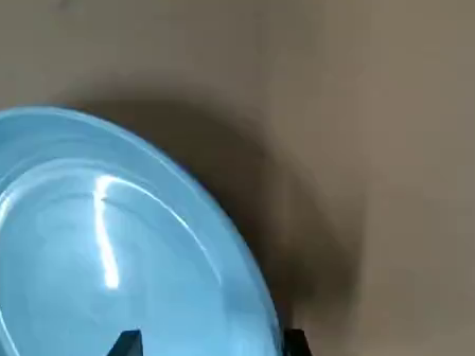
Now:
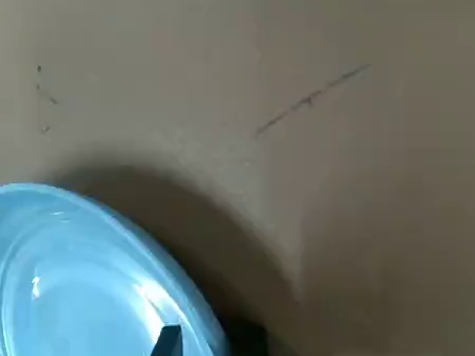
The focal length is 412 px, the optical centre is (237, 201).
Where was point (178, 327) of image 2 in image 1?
on the gripper
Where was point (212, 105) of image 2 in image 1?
out of view
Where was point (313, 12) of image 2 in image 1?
out of view
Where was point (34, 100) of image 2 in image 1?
out of view
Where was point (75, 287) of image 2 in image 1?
out of view
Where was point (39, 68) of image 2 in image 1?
out of view
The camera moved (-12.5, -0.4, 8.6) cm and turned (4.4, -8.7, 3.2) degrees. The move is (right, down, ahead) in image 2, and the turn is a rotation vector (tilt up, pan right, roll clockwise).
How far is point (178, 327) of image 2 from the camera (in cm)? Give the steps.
Match in image 1: it moves with the camera, so can't triangulate
Depth ≈ 14.6 cm
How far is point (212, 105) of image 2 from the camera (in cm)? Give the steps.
Match in image 1: out of view, so can't triangulate
Depth ≈ 15.2 cm
